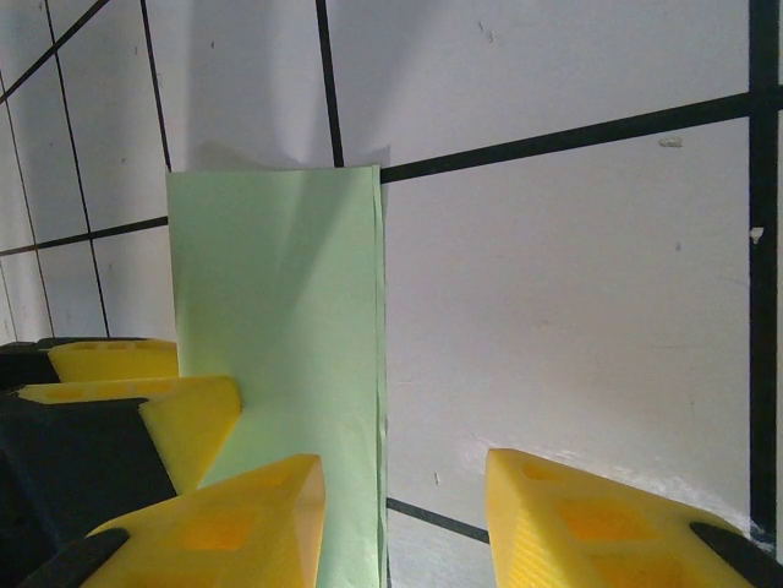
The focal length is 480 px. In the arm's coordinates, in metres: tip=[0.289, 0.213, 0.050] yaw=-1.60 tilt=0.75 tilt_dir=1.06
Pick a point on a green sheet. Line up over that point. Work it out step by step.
Green sheet: pixel (278, 250)
Going straight down, the gripper lands at: (498, 415)
Error right in the image ≈ -0.081 m
Error up in the image ≈ 0.041 m
Image right, in the arm's axes = (cos(yaw), sin(yaw)) = (cos(-1.60), sin(-1.60)) = (-0.029, -1.000)
Image up, in the arm's axes = (-sin(yaw), cos(yaw)) = (1.000, -0.029)
Move = error right × image right + error up × image up = -0.081 × (-0.029, -1.000) + 0.041 × (1.000, -0.029) = (0.043, 0.080) m
Goal = tip + move = (0.289, 0.213) + (0.043, 0.080) = (0.332, 0.293) m
Distance to move = √(0.043² + 0.080²) = 0.091 m
Lined up to begin with (within 0.02 m)? 0.091 ≥ 0.02, so no
